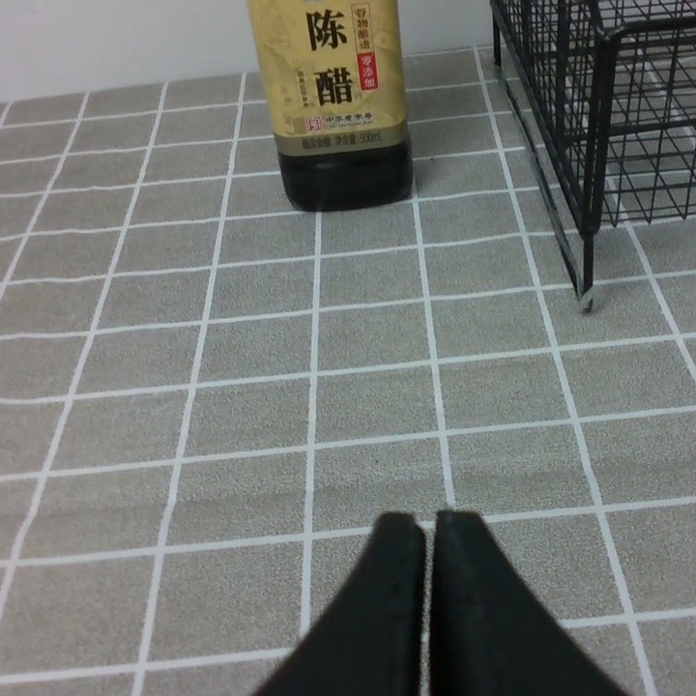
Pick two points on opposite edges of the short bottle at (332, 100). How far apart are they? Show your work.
Physical size ≈ 6.1 cm
Edge pixels: (269, 107), (404, 94)
Size in pixels = √((404 - 269)² + (107 - 94)²) = 136 px
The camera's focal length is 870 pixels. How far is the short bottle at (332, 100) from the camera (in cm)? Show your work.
Distance from the camera = focal length × physical size / size in pixels = 870 × 6.1 / 136 = 39.0 cm
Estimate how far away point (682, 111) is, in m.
0.484
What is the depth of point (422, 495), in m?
0.299
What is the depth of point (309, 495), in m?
0.301
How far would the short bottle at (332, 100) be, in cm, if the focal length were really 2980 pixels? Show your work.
Distance from the camera = focal length × physical size / size in pixels = 2980 × 6.1 / 136 = 133.7 cm
